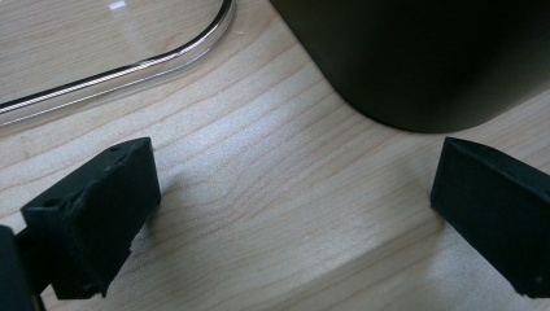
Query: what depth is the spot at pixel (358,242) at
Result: The camera is 0.091 m from the spot at pixel (358,242).
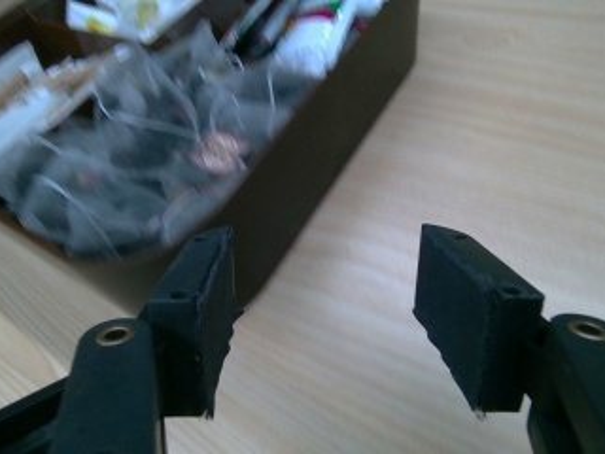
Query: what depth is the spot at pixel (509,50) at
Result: The camera is 0.257 m from the spot at pixel (509,50).
